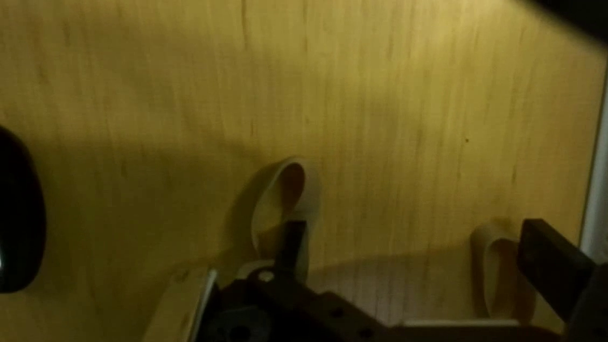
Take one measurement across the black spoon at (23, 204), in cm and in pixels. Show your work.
Physical size ≈ 5.0 cm
Endpoints: (23, 144), (23, 288)
Size in pixels = 288 - 144 = 144 px
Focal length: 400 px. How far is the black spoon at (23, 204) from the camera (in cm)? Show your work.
Distance = focal length × physical size / size in pixels = 400 × 5.0 / 144 = 13.9 cm
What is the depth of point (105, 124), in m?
0.136
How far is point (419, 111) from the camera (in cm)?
15.0
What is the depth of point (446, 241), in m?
0.172
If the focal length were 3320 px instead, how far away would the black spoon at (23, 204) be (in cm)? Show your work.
Distance = focal length × physical size / size in pixels = 3320 × 5.0 / 144 = 115.3 cm
